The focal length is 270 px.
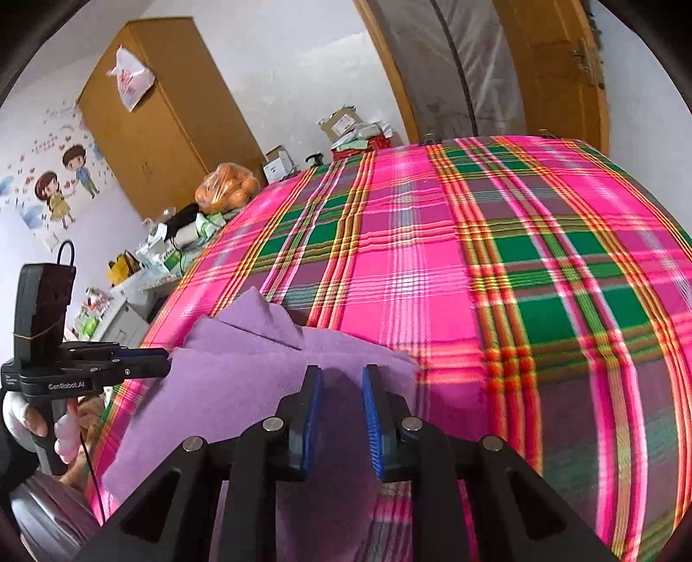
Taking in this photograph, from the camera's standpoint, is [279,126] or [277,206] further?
[279,126]

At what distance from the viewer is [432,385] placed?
139 millimetres

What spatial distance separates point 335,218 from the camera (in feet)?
1.04

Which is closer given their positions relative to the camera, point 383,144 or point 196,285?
point 196,285

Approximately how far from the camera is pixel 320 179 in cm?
47.4

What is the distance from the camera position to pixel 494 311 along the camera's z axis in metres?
0.15

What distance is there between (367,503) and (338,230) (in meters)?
0.26

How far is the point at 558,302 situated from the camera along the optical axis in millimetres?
136

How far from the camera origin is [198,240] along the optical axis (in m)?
0.97

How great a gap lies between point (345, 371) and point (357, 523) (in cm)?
8.2

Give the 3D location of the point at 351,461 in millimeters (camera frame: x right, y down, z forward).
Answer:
(3, 74, 109)

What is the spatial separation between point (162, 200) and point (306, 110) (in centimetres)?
103.4

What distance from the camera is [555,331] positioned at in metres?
0.12

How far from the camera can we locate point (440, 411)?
0.13m

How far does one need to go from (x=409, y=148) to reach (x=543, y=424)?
503 millimetres

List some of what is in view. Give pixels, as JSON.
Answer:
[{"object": "purple garment", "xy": [242, 381]}, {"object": "wardrobe", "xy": [143, 117]}]

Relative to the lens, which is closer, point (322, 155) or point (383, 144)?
point (383, 144)

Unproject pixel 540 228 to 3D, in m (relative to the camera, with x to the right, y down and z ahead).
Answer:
(0.179, -0.070, 0.185)
